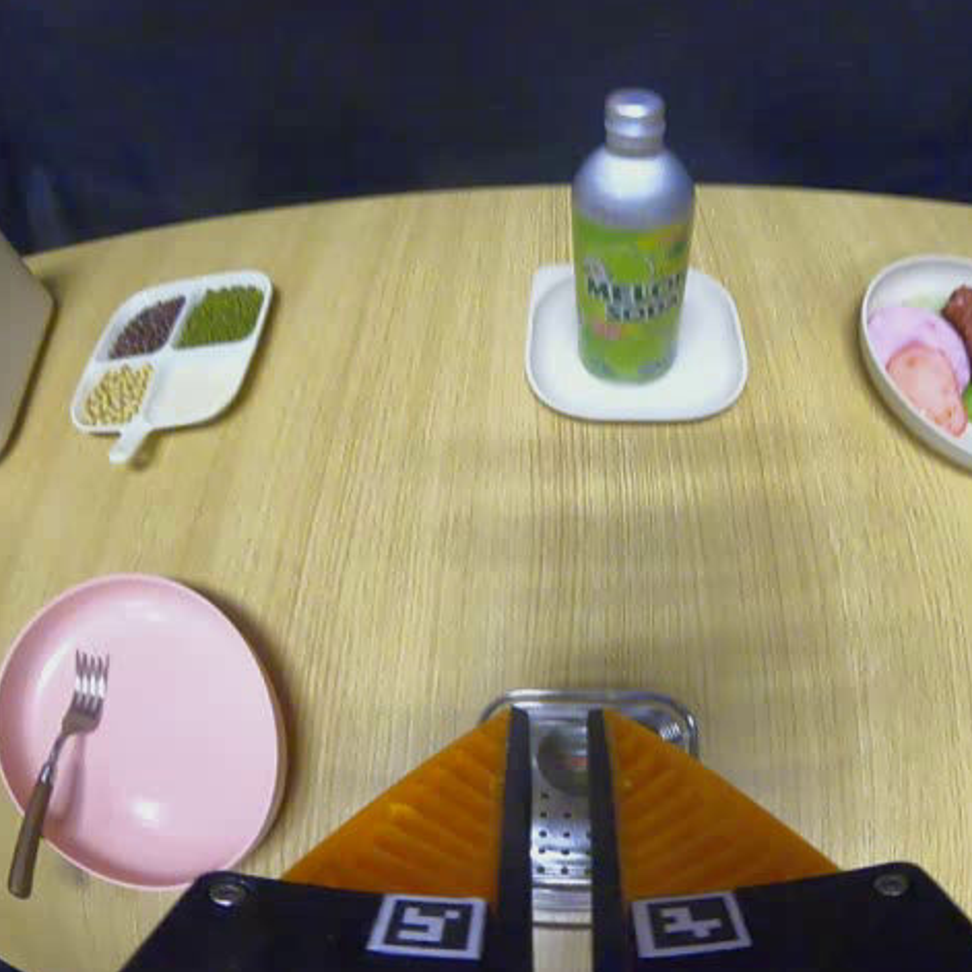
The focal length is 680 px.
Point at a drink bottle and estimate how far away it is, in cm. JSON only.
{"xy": [632, 238], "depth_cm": 29.7}
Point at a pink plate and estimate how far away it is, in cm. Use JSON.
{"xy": [172, 713], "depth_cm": 29.5}
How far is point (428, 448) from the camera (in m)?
0.393
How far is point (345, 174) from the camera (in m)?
0.638
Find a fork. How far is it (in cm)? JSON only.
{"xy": [83, 717], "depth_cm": 28.9}
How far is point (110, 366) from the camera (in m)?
0.438
